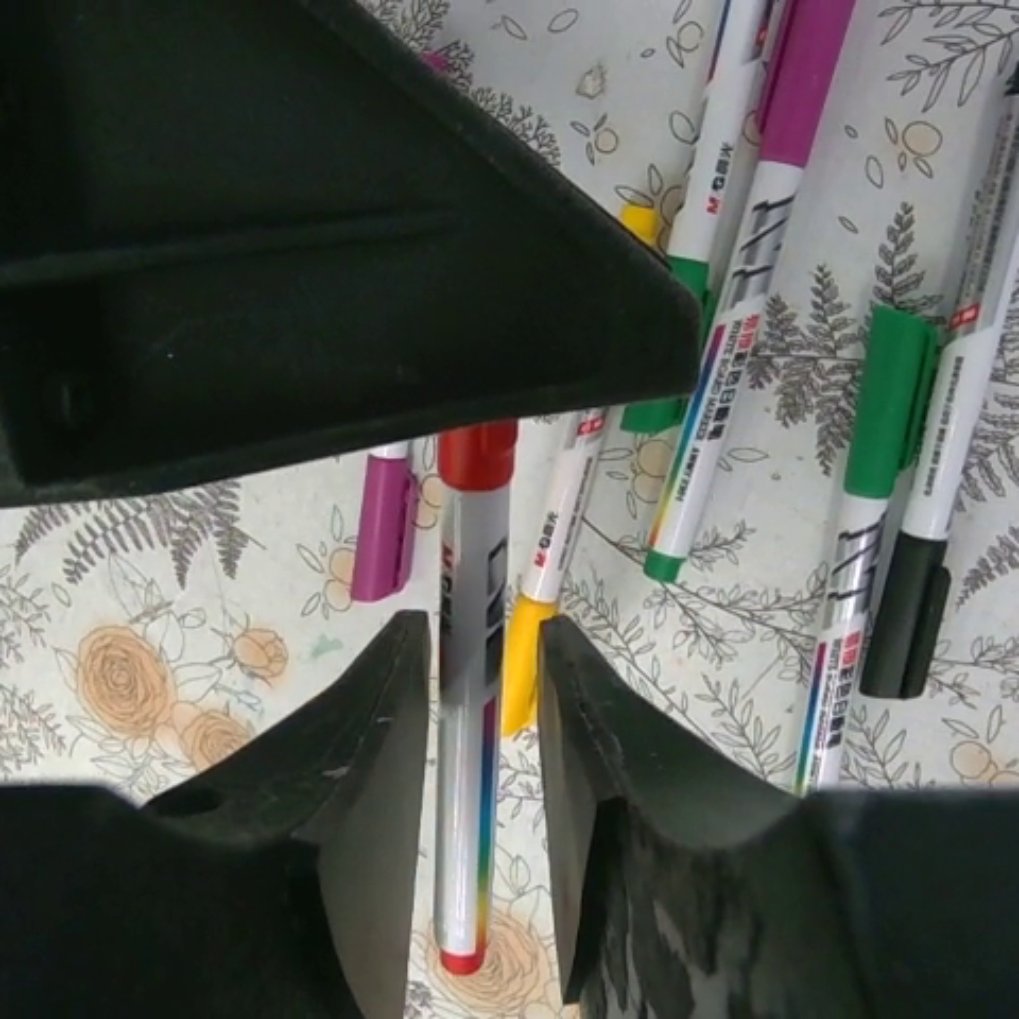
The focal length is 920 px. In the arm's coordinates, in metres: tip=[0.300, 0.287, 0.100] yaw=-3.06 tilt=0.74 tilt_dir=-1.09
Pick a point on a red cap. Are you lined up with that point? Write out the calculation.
Red cap: pixel (476, 451)
Spot straight below the gripper: (483, 632)
Gap right in the picture ≈ 0.007 m
Gap up in the picture ≈ 0.032 m
Picture right, in the arm's axes = (cos(yaw), sin(yaw)) = (cos(-3.06), sin(-3.06)) = (-0.997, -0.082)
Picture up, in the arm's axes = (-sin(yaw), cos(yaw)) = (0.082, -0.997)
Move = gap right · picture right + gap up · picture up = 0.007 · (-0.997, -0.082) + 0.032 · (0.082, -0.997) = (-0.004, -0.032) m
New position = tip + move = (0.300, 0.287) + (-0.004, -0.032) = (0.296, 0.255) m
Distance to move = √((-0.004)² + (-0.032)²) = 0.032 m
Lined up (within 0.02 m)? 0.032 ≥ 0.02, so no
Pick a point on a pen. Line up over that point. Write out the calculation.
Pen: pixel (913, 599)
Spot straight below the gripper: (483, 632)
Gap right in the picture ≈ 0.072 m
Gap up in the picture ≈ -0.013 m, after correcting for the viewing angle (in raw pixels, the point is above the landing spot)
Picture right, in the arm's axes = (cos(yaw), sin(yaw)) = (cos(-3.06), sin(-3.06)) = (-0.997, -0.082)
Picture up, in the arm's axes = (-sin(yaw), cos(yaw)) = (0.082, -0.997)
Move = gap right · picture right + gap up · picture up = 0.072 · (-0.997, -0.082) + (-0.013) · (0.082, -0.997) = (-0.073, 0.007) m
New position = tip + move = (0.300, 0.287) + (-0.073, 0.007) = (0.227, 0.294) m
Distance to move = √((-0.073)² + 0.007²) = 0.073 m
Lined up before moving (within 0.02 m)? 0.073 ≥ 0.02, so no
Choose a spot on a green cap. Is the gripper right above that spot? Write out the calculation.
Green cap: pixel (901, 338)
Spot straight below the gripper: (483, 632)
Gap right in the picture ≈ 0.065 m
Gap up in the picture ≈ 0.045 m
Picture right, in the arm's axes = (cos(yaw), sin(yaw)) = (cos(-3.06), sin(-3.06)) = (-0.997, -0.082)
Picture up, in the arm's axes = (-sin(yaw), cos(yaw)) = (0.082, -0.997)
Move = gap right · picture right + gap up · picture up = 0.065 · (-0.997, -0.082) + 0.045 · (0.082, -0.997) = (-0.061, -0.050) m
New position = tip + move = (0.300, 0.287) + (-0.061, -0.050) = (0.239, 0.237) m
Distance to move = √((-0.061)² + (-0.050)²) = 0.079 m
Lined up (within 0.02 m)? 0.079 ≥ 0.02, so no
